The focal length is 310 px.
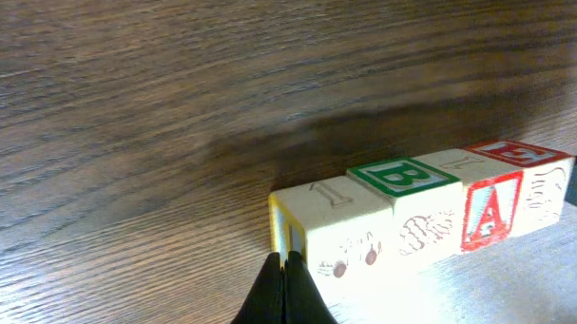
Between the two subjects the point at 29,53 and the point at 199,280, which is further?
the point at 199,280

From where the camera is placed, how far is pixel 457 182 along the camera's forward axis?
4.12 inches

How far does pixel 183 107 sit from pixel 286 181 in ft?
0.144

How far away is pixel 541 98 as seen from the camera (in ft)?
0.504

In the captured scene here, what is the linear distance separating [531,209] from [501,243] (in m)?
0.065

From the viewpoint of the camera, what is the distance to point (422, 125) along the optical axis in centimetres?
13.0

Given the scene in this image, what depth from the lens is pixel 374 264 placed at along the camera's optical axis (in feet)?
0.322

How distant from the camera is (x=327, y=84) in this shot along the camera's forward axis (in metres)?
0.108

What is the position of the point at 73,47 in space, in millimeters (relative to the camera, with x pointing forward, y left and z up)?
(79, 56, 30)

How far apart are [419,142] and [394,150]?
14 millimetres

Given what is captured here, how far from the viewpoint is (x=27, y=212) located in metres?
0.085

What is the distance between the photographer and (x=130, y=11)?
0.081 meters

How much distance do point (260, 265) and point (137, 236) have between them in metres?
0.047

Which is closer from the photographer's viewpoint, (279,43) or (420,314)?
(279,43)

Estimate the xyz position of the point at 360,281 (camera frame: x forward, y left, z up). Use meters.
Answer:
(0.098, -0.023, -0.038)

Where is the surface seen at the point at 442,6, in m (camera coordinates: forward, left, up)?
(0.117, -0.059, 0.060)

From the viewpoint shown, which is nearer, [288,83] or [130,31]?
[130,31]

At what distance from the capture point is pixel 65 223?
0.090m

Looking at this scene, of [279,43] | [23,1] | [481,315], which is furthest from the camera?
[481,315]

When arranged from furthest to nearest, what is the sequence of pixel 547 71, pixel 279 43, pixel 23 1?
pixel 547 71
pixel 279 43
pixel 23 1

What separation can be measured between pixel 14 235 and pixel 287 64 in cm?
9.4

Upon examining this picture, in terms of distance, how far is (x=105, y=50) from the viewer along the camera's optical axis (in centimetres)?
8.1

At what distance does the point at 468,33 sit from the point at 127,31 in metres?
0.126
